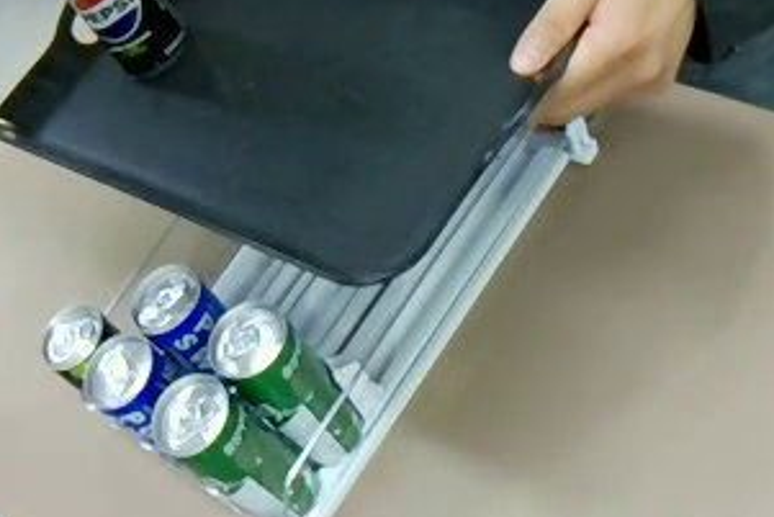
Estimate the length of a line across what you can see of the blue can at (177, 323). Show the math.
True span: about 4.7 cm
Endpoints: (157, 344), (210, 291)
Span in pixels = sqrt((210 - 157)^2 + (344 - 291)^2) = 75 px
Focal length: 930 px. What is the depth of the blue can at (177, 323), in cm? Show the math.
Depth = focal length * true span / span in pixels = 930 * 4.7 / 75 = 58.3 cm
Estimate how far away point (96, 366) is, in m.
0.550
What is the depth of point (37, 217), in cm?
86.7
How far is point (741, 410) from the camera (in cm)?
58.3
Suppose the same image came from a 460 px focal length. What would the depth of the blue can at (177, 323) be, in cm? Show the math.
Depth = focal length * true span / span in pixels = 460 * 4.7 / 75 = 28.8 cm
